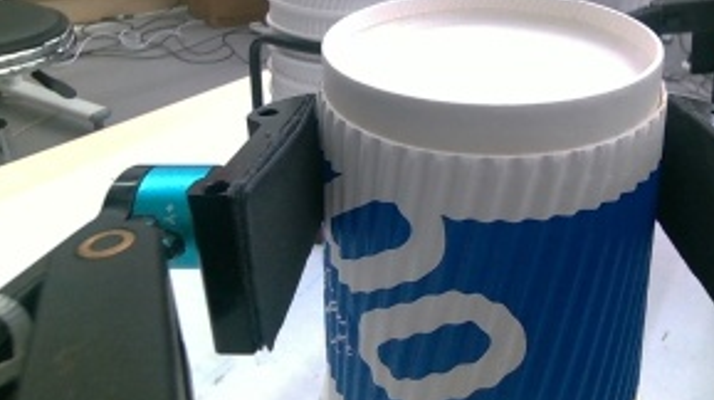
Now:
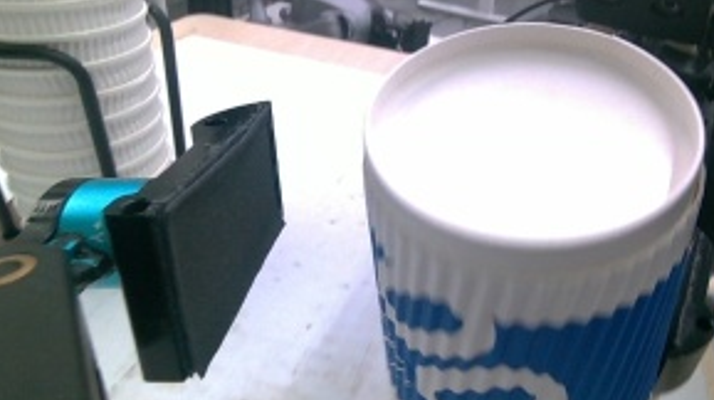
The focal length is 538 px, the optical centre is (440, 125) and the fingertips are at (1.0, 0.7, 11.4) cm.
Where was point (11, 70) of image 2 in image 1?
[305, 61]
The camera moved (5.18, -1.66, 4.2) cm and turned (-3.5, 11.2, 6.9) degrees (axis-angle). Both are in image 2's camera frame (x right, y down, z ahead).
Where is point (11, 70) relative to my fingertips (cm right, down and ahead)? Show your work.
Same point in image 1: (305, 61)
Lens distortion: small
Without the rotation = (305, 61) rotated by (3.5, -11.2, -6.9) degrees = (175, 46)
Disparity in x = 175 − 11 = 164 px
Pixels from centre = 175 − 440 = -265 px
Depth = (focal length × move right − pixels from centre × move ahead) ÷ disparity = (538 × 5.18 − (-265) × 4.2) ÷ 164 = (2786.84 − (-1113)) ÷ 164 = 3899.84 ÷ 164 = 23.8 cm
Right of the camera ≈ -19.2 cm
Down from the camera ≈ -2.5 cm
From the fingertips = (right, down, depth) − fingertips = (-19.2, -2.5, 23.8) − (1.0, 0.7, 11.4) = (-20.2, -3.2, 12.4) cm
Between the fingers? no
